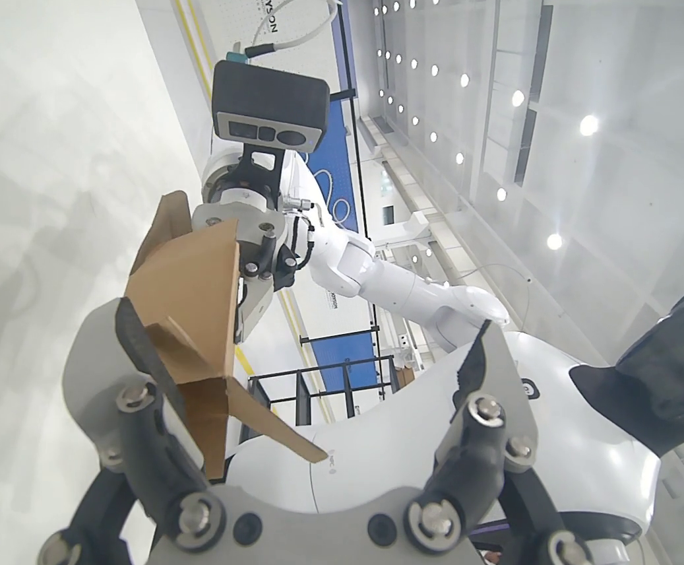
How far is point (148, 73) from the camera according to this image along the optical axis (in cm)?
49.6

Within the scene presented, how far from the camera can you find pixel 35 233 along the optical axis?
250 millimetres

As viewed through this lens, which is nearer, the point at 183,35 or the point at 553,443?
the point at 553,443

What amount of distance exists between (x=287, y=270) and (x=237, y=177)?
4.08 inches

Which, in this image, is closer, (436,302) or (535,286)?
(436,302)

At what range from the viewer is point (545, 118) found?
3963 mm

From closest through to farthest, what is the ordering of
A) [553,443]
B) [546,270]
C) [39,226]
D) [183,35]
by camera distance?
[39,226] → [553,443] → [183,35] → [546,270]

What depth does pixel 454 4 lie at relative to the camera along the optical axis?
4.799 metres

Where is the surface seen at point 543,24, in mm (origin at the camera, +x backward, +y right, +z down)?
(-3666, 2280, -2914)

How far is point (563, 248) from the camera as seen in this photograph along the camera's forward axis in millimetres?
4102

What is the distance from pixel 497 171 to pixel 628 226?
2.053m

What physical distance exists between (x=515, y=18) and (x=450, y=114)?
1.693 meters

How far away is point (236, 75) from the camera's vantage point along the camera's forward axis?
17.6 cm

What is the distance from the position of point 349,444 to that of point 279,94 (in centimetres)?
48.3

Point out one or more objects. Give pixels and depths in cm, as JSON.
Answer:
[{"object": "carton", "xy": [198, 296], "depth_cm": 16.0}]

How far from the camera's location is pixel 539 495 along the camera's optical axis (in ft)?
0.229

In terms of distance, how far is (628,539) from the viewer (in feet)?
1.073

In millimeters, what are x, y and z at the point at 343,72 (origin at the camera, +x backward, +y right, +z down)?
(-2605, 15, -1671)
